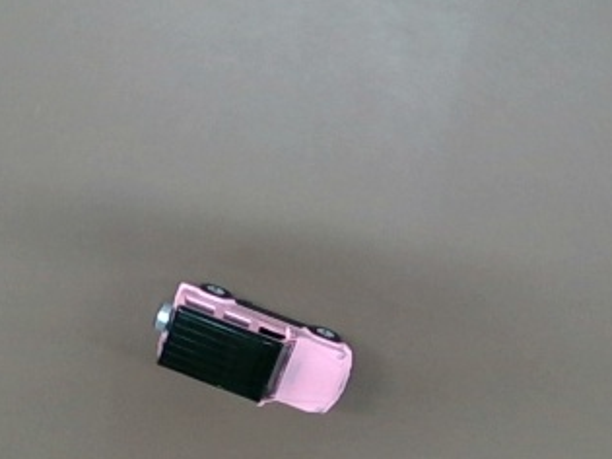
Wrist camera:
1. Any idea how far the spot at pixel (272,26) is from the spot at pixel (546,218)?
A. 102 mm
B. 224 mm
B. 224 mm
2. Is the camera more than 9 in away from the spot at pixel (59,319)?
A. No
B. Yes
B. Yes
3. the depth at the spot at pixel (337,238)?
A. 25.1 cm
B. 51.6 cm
B. 51.6 cm
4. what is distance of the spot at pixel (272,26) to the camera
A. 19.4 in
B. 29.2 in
A. 19.4 in
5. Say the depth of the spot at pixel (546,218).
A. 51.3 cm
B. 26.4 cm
A. 51.3 cm
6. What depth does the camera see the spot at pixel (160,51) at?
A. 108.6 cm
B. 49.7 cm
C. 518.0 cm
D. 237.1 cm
B. 49.7 cm
